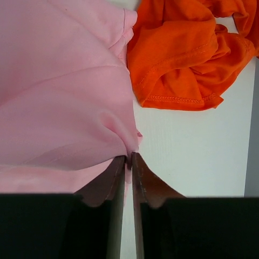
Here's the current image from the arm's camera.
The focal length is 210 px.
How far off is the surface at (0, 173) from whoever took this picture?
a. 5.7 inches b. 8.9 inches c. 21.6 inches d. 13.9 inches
b.
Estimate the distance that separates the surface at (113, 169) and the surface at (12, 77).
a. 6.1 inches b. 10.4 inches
a.
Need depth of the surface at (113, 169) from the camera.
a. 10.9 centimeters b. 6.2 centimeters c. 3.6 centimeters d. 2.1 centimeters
a.
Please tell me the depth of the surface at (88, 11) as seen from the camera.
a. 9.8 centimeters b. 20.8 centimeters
b.
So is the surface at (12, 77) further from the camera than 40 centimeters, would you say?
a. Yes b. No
b.
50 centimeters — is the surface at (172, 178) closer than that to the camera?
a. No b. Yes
b.
